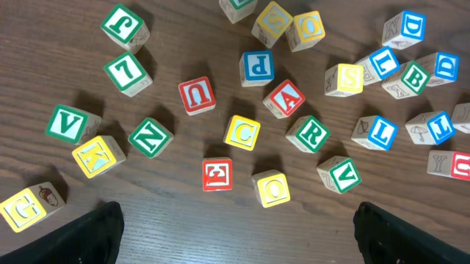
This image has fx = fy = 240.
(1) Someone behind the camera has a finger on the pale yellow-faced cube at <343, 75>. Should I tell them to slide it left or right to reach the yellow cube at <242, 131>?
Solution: left
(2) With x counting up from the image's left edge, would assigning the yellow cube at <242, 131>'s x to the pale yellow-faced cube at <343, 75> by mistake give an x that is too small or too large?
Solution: too small
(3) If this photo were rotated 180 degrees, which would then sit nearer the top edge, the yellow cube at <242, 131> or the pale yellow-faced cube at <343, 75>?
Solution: the yellow cube
